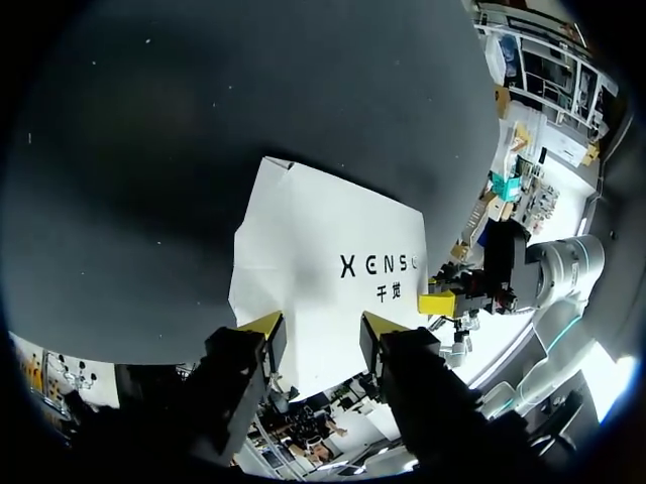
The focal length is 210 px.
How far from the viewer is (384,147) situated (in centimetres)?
20.8

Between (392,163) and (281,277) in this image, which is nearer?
(281,277)

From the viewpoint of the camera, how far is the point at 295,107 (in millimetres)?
136

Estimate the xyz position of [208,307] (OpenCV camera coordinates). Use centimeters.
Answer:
(-11.5, 6.9, 18.1)

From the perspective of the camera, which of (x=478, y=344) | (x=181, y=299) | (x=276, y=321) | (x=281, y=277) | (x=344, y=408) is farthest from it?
(x=344, y=408)

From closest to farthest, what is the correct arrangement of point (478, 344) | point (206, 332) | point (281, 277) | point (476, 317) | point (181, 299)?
point (281, 277), point (181, 299), point (206, 332), point (476, 317), point (478, 344)

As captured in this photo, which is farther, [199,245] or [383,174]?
[383,174]

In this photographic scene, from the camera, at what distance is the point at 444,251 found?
0.553m

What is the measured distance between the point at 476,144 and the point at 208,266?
545mm

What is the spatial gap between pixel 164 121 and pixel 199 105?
0.99 inches

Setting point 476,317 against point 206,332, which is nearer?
point 206,332

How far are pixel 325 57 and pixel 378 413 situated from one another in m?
6.300

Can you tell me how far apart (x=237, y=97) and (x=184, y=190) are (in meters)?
0.072

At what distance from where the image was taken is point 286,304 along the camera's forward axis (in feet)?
0.418

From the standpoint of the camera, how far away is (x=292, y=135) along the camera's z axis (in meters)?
0.147

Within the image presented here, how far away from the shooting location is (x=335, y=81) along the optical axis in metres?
0.139

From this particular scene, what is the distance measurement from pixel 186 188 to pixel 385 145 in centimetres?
19.3

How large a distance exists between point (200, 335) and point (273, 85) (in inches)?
9.83

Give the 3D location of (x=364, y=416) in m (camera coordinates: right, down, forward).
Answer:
(1.071, 4.796, 4.100)

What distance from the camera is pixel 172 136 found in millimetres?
97

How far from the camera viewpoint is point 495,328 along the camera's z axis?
122.13 inches

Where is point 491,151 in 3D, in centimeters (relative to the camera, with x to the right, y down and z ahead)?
(50.5, -26.1, 46.1)

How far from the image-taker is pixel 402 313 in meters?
0.223
